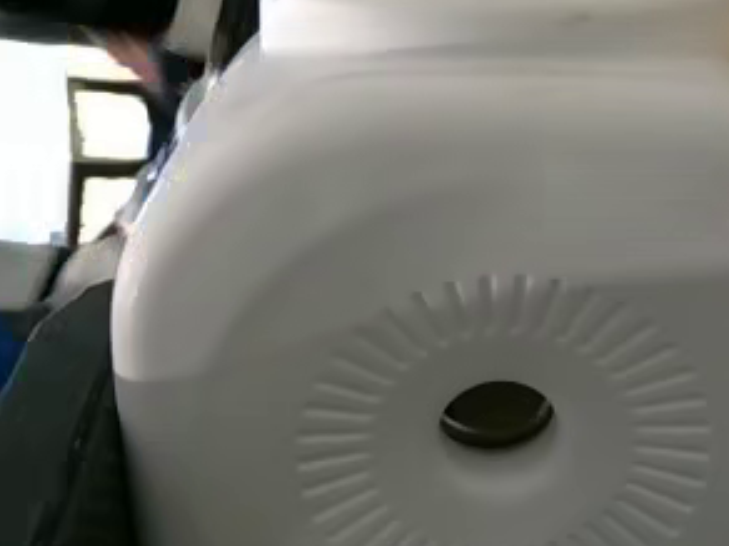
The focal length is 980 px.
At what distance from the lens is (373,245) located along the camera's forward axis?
0.07 metres

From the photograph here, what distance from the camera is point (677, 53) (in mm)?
66

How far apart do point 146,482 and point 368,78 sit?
0.03 metres

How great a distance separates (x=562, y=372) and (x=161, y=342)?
0.03 meters

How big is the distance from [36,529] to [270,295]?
21 millimetres

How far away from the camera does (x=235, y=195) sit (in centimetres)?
6.4

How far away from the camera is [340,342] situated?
0.224 feet

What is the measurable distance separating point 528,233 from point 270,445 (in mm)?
24

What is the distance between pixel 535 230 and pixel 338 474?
2.4 cm

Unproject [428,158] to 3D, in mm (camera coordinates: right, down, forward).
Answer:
(4, -7, 63)

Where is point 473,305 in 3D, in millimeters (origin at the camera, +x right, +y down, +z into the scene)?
(7, 2, 67)

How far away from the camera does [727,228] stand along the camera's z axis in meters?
0.06

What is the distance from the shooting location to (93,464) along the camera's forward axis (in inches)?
2.75

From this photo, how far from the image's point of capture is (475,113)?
63 mm

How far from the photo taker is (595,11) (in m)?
0.06

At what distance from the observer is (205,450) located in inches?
2.82

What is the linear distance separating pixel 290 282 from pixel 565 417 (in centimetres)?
2.3

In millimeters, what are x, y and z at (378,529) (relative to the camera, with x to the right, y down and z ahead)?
(1, 20, 76)
